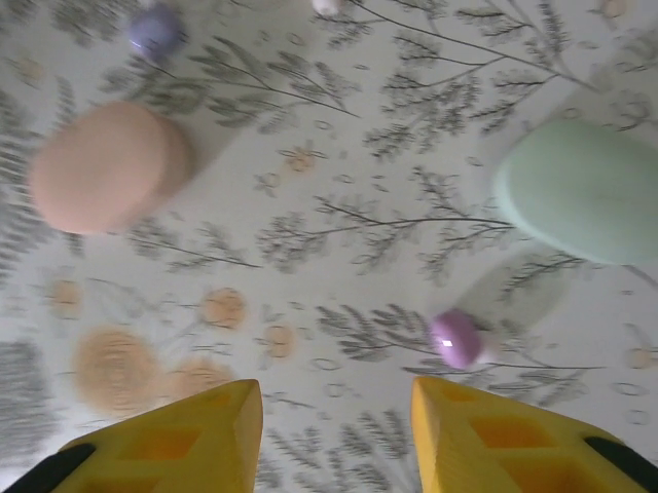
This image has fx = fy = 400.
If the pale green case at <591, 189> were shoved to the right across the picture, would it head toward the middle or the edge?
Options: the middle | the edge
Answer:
the edge
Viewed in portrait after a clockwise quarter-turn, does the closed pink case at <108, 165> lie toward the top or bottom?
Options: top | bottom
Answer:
top
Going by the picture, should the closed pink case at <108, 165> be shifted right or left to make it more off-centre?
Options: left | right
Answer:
left
